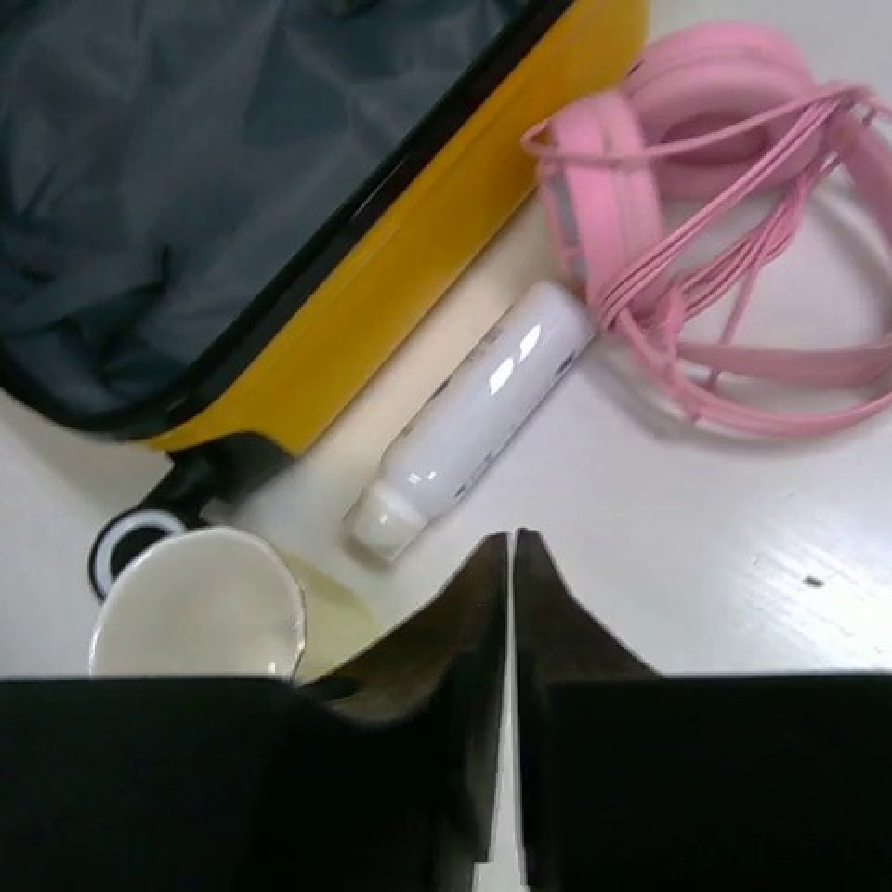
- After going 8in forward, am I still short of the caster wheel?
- No
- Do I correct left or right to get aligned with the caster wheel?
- To grasp the caster wheel, the jaws have to slide left.
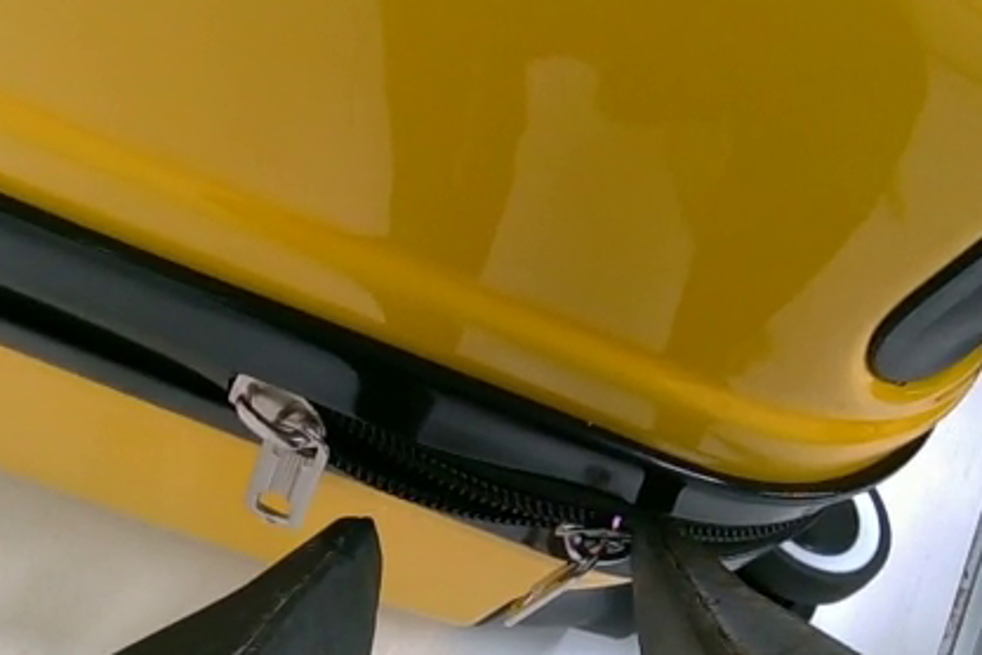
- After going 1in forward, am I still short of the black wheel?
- Yes
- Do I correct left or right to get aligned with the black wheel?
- To grasp the black wheel, the jaws have to slide right.
